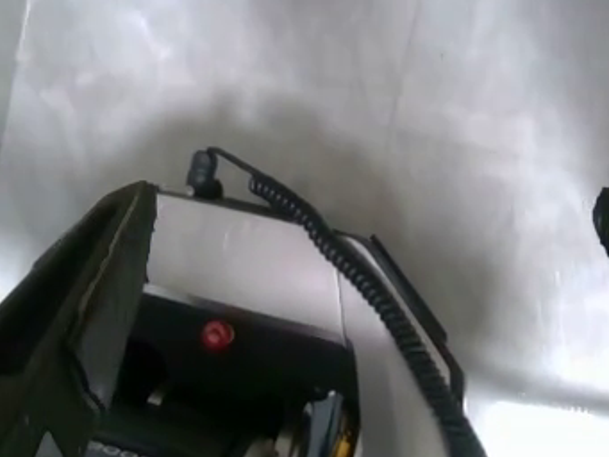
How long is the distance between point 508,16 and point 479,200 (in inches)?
9.57

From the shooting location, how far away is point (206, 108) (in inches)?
33.07

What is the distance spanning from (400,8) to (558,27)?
0.205 meters

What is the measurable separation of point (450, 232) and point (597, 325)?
0.217 metres

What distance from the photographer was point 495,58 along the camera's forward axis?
744mm

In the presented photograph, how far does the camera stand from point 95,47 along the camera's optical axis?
0.882 meters

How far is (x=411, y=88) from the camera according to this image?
0.770 meters

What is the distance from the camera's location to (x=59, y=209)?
90.4cm

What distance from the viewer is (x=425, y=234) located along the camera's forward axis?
2.517 feet

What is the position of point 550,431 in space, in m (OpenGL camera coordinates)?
(0.319, -0.263, -0.743)

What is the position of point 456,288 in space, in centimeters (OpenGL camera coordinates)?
(20.0, -7.9, -76.1)

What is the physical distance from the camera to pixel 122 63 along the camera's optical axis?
2.862 feet

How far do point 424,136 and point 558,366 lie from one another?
345 millimetres

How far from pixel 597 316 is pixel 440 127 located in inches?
12.36

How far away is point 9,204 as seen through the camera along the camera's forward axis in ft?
2.998

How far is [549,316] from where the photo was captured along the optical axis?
2.413ft

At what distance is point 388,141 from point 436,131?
0.213 ft

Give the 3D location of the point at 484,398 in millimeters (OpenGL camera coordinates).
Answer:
(236, -224, -757)
